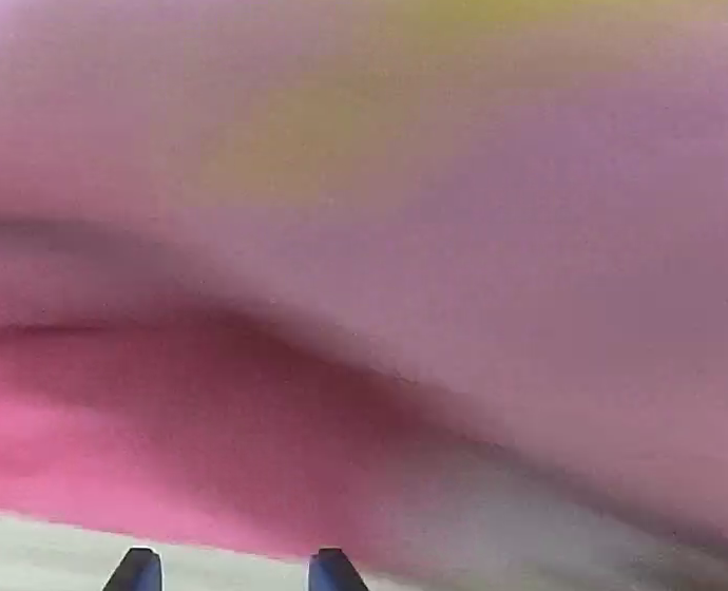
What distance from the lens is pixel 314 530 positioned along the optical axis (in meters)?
0.247

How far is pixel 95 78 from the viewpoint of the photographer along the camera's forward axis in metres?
0.165

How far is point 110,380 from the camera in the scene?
0.281 metres

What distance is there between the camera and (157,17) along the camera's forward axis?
0.490 feet

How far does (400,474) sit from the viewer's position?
26.8 cm

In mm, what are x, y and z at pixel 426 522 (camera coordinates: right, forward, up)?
(22, 252, -74)

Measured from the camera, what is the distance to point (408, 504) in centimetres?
25.7

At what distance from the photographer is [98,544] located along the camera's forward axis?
233 millimetres

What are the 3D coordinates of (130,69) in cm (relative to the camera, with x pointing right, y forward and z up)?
(-4.8, 16.0, 5.0)

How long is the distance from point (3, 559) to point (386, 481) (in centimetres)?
13.1

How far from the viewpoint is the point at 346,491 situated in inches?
10.33

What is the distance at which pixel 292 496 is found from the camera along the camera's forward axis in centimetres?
25.8

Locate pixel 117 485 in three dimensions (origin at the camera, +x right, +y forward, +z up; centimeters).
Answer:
(-8.3, 25.3, -6.4)
